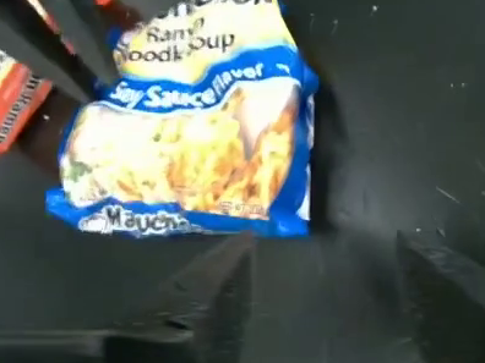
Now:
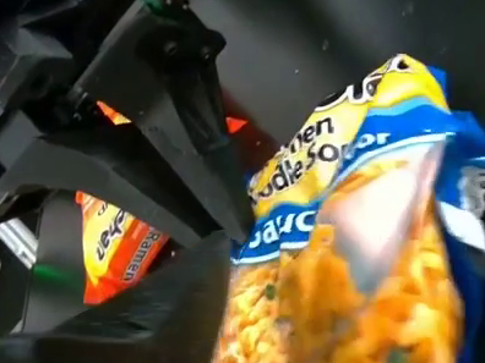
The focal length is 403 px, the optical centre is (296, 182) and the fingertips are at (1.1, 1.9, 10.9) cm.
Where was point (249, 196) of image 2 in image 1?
[117, 48]
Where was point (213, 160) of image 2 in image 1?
[84, 13]
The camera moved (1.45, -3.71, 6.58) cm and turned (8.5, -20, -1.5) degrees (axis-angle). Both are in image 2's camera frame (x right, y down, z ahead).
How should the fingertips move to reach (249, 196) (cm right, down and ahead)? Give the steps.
Same point in image 1: (117, 48)
Lens distortion: small
With the camera's turn undone = (117, 48) rotated by (-8.5, 20, 1.5) degrees = (274, 118)
Shift in y = 118 - 196 = -78 px
Pixels from centre = 118 - 182 = -64 px
Depth = (focal length * move down - pixels from centre * move ahead) / shift = (403 * (-3.71) - (-64) * 6.58) / (-78) = (-1495.13 - (-421.12)) / (-78) = -1074.01 / (-78) = 13.8 cm
Right of the camera = (x - centre x) * depth / focal length = (249 - 296) * 13.8 / 403 = -1.6 cm
Down from the camera = (y - centre y) * depth / focal length = (196 - 182) * 13.8 / 403 = 0.5 cm
From the fingertips = (right, down, depth) - fingertips = (-1.6, 0.5, 13.8) - (1.1, 1.9, 10.9) = (-2.7, -1.4, 2.9) cm
Between the fingers? no
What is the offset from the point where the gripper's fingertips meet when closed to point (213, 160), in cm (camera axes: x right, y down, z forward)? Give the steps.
Same point in image 1: (84, 13)
Lens distortion: small
With the camera's turn undone = (84, 13) rotated by (-8.5, 20, 1.5) degrees = (250, 90)
Shift in y = 90 - 160 = -70 px
Pixels from centre = 90 - 182 = -92 px
Depth = (focal length * move down - pixels from centre * move ahead) / shift = (403 * (-3.71) - (-92) * 6.58) / (-70) = (-1495.13 - (-605.36)) / (-70) = -889.77 / (-70) = 12.7 cm
Right of the camera = (x - centre x) * depth / focal length = (213 - 296) * 12.7 / 403 = -2.6 cm
Down from the camera = (y - centre y) * depth / focal length = (160 - 182) * 12.7 / 403 = -0.7 cm
From the fingertips = (right, down, depth) - fingertips = (-2.6, -0.7, 12.7) - (1.1, 1.9, 10.9) = (-3.7, -2.6, 1.8) cm
Between the fingers? no
